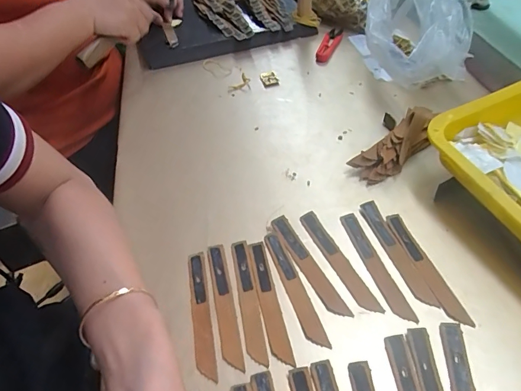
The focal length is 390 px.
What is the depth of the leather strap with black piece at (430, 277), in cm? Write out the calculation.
Edges: (388, 215), (464, 324)
Actual size ~ 12.7 cm
Apparent size = sqrt((464 - 388)**2 + (324 - 215)**2) = 133 px
Distance from the camera = focal length * actual size / apparent size = 390 * 12.7 / 133 = 37.2 cm
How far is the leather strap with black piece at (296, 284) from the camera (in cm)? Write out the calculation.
Edges: (270, 233), (320, 346)
Actual size ~ 11.6 cm
Apparent size = sqrt((320 - 270)**2 + (346 - 233)**2) = 124 px
Distance from the camera = focal length * actual size / apparent size = 390 * 11.6 / 124 = 36.5 cm
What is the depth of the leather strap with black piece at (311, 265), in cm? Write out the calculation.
Edges: (275, 218), (342, 315)
Actual size ~ 11.5 cm
Apparent size = sqrt((342 - 275)**2 + (315 - 218)**2) = 118 px
Distance from the camera = focal length * actual size / apparent size = 390 * 11.5 / 118 = 38.0 cm
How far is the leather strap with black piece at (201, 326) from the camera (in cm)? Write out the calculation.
Edges: (193, 255), (208, 378)
Actual size ~ 11.3 cm
Apparent size = sqrt((208 - 193)**2 + (378 - 255)**2) = 124 px
Distance from the camera = focal length * actual size / apparent size = 390 * 11.3 / 124 = 35.5 cm
